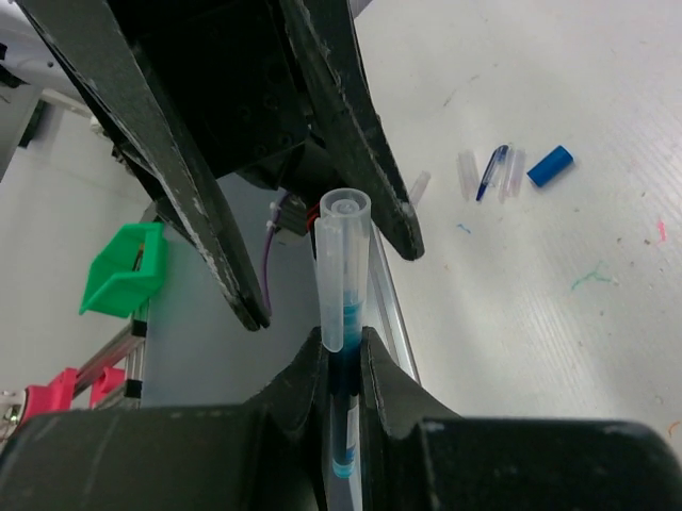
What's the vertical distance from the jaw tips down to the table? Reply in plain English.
The tool tip's height over the table is 19.4 cm.
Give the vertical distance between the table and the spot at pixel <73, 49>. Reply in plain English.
The spot at pixel <73, 49> is 29.2 cm above the table.
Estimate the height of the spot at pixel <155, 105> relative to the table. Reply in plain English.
The spot at pixel <155, 105> is 27.6 cm above the table.
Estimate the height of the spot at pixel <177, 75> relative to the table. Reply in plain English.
Measured up from the table, the spot at pixel <177, 75> is at 26.6 cm.
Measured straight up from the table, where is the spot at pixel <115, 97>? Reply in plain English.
Measured up from the table, the spot at pixel <115, 97> is at 28.3 cm.
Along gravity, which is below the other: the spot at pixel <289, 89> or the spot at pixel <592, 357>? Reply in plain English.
The one that's lower is the spot at pixel <592, 357>.
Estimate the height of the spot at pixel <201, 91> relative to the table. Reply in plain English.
Relative to the table, the height of the spot at pixel <201, 91> is 25.8 cm.
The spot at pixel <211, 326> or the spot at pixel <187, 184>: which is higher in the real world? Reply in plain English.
Of the spot at pixel <211, 326> and the spot at pixel <187, 184>, the spot at pixel <187, 184> is higher.
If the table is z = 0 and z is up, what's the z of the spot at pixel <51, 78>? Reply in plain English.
Measured up from the table, the spot at pixel <51, 78> is at 27.7 cm.
